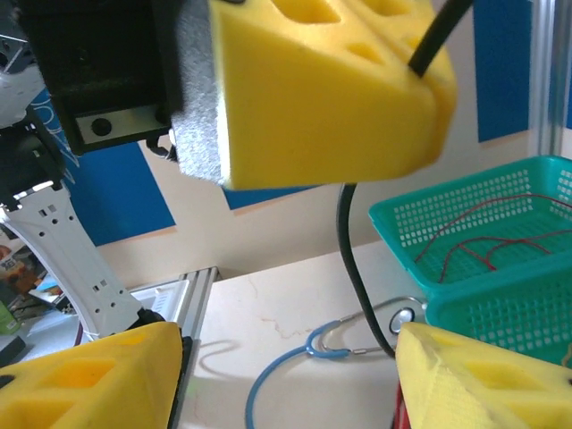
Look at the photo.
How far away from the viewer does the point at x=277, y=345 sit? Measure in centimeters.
Looks like 54.7 centimetres.
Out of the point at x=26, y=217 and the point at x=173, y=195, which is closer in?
The point at x=26, y=217 is the nearer one.
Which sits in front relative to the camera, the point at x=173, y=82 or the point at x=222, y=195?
The point at x=173, y=82, I think.
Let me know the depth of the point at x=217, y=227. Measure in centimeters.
Roughly 76.2 centimetres.
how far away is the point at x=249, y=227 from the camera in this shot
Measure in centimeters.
Somewhere near 76.4 centimetres.
